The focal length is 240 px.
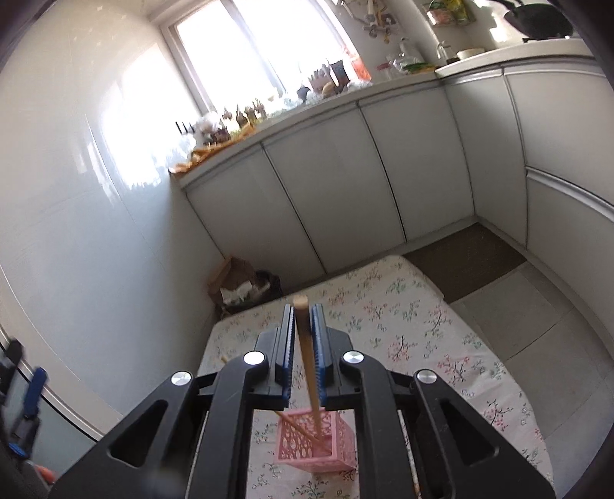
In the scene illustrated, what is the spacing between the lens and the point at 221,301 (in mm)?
859

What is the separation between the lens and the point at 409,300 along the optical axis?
44.7 cm

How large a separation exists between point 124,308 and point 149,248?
9.03 inches

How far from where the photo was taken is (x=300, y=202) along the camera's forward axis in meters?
0.927

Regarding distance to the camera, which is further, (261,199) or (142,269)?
(261,199)

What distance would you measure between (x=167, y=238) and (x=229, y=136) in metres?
0.895

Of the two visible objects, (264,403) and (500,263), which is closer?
(264,403)

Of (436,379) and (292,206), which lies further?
(292,206)

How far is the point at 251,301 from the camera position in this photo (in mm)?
771

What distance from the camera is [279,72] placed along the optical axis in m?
1.187

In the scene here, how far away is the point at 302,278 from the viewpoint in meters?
1.091

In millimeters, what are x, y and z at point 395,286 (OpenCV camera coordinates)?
(205, 71, 498)

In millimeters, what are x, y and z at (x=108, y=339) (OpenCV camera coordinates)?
(-462, 202, 391)

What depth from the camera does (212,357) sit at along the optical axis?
1.809ft

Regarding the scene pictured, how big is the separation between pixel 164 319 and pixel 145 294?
3.69 inches

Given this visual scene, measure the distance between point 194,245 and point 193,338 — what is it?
0.374m

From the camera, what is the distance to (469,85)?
0.505m

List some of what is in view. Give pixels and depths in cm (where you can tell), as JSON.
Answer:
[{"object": "floral tablecloth", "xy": [403, 326], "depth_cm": 40.4}, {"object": "wooden chopstick", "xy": [307, 357]}, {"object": "kitchen cabinets", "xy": [337, 173], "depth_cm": 86.9}, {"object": "pink basket", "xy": [314, 441], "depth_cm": 23.3}]
